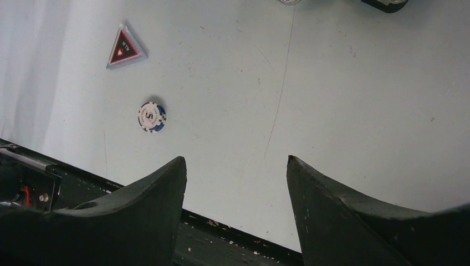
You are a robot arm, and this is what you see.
In this image, the triangle @ x=128, y=54 sits on the gripper's left.
Looking down the gripper's axis, the fingertips are behind the triangle @ x=128, y=54 by 231 millimeters.
